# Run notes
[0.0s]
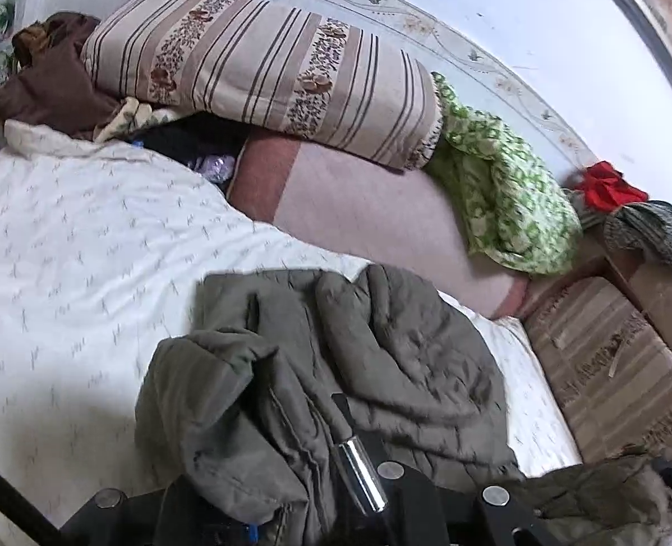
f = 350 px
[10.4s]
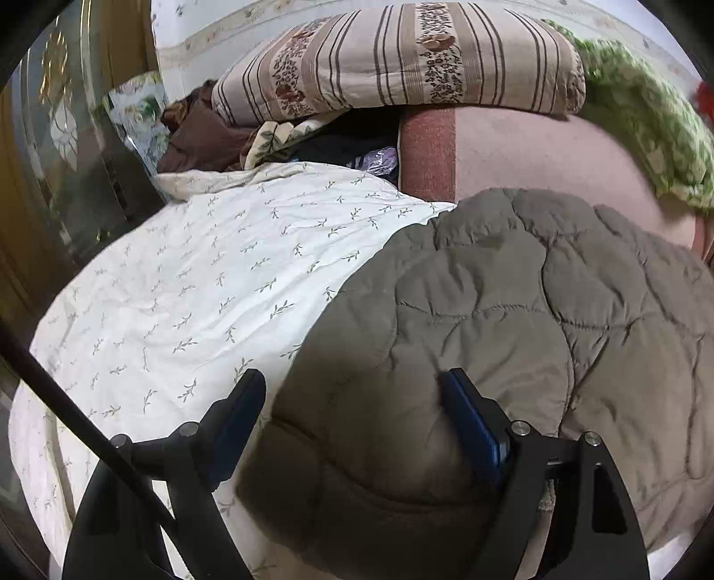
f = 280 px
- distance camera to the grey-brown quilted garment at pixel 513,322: 11.7 centimeters
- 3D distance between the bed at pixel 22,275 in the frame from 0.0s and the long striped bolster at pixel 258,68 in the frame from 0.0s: 52.2 centimeters
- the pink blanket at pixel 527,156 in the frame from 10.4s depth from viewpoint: 34.8 centimeters
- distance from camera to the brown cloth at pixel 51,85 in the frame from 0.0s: 42.6 centimeters
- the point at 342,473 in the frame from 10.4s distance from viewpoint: 8.4 centimeters
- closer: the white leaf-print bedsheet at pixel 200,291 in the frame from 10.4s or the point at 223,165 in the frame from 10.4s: the white leaf-print bedsheet at pixel 200,291 in the frame from 10.4s
